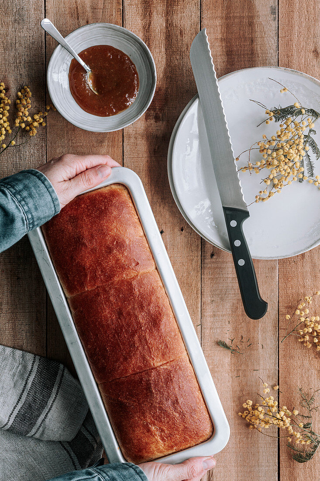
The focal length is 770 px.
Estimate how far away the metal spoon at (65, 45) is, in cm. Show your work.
Edges: (41, 21), (97, 92)
Physical size across the line of sight ≈ 10.0 cm
Apparent size = √((97 − 41)² + (92 − 21)²) = 90 px
Distance = focal length × physical size ÷ apparent size = 770 × 10.0 ÷ 90 = 85.6 cm
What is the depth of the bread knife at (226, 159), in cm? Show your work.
Edges: (197, 34), (259, 318)
Physical size across the line of sight ≈ 32.2 cm
Apparent size = √((259 − 197)² + (318 − 34)²) = 291 px
Distance = focal length × physical size ÷ apparent size = 770 × 32.2 ÷ 291 = 85.2 cm
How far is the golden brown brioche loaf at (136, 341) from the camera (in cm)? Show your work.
Edges: (79, 195), (170, 453)
Physical size across the line of sight ≈ 29.2 cm
Apparent size = √((170 − 79)² + (453 − 195)²) = 274 px
Distance = focal length × physical size ÷ apparent size = 770 × 29.2 ÷ 274 = 82.1 cm
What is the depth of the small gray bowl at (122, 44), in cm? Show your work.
Edges: (47, 77), (156, 77)
Physical size across the line of sight ≈ 12.3 cm
Apparent size = 156 − 47 = 109 px
Distance = focal length × physical size ÷ apparent size = 770 × 12.3 ÷ 109 = 86.9 cm
